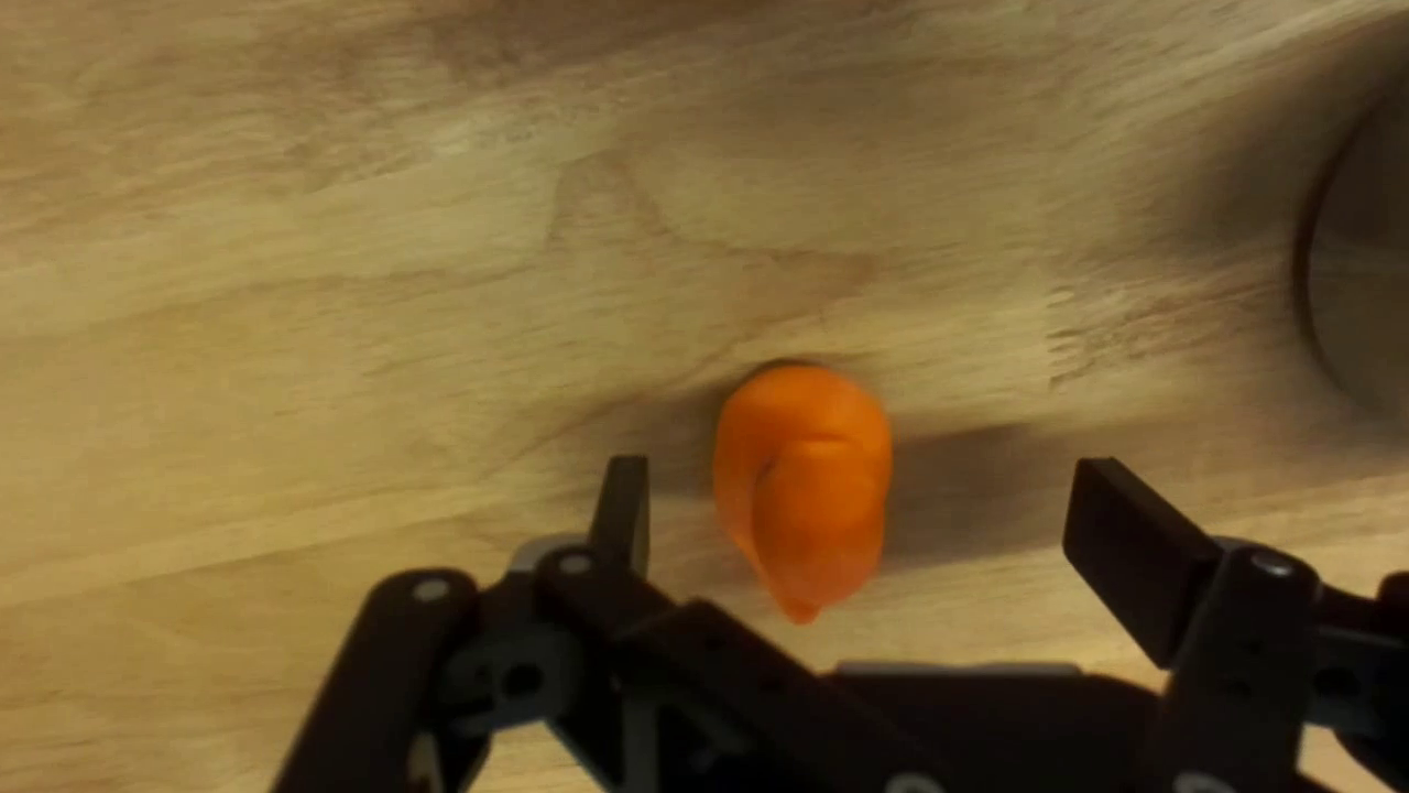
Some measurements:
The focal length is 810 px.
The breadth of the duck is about 3.3 cm.
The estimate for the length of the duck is 4.9 cm.
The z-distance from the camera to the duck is 14.1 cm.
